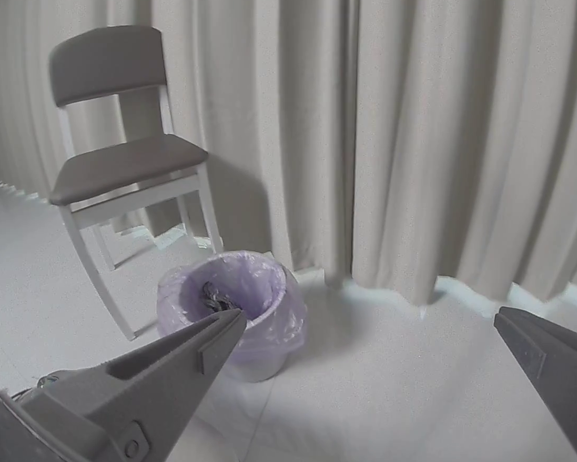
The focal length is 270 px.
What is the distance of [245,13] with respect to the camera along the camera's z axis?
579 mm

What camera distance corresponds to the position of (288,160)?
0.70 m

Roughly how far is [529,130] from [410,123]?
0.27 metres

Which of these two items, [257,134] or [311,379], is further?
[257,134]

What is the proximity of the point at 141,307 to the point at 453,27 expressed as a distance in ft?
3.56

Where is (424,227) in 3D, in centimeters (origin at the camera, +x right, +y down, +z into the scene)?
(31.7, -0.1, 59.2)

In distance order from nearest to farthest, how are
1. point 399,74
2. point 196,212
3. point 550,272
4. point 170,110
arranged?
point 399,74, point 550,272, point 170,110, point 196,212

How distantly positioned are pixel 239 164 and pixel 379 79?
47.7cm

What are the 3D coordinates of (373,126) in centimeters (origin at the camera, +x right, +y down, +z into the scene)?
(17.9, -22.6, 54.1)

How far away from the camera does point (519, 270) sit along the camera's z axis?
584mm

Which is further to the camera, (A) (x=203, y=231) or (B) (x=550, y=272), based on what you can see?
(A) (x=203, y=231)

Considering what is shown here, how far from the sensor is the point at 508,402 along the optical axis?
1.453ft

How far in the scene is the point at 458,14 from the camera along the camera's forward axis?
327mm

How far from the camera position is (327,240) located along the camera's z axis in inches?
29.36

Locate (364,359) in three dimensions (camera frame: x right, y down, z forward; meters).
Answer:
(0.171, 0.323, 0.640)

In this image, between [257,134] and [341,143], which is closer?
[341,143]

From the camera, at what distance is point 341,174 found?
2.065 ft

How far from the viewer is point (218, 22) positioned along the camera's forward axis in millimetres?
580

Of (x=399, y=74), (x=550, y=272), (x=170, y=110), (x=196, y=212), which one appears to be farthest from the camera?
(x=196, y=212)

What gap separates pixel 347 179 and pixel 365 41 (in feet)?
1.07

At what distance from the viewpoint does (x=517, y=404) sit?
0.43 m

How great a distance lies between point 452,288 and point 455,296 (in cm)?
3.4

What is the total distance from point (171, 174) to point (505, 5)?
2.762 feet
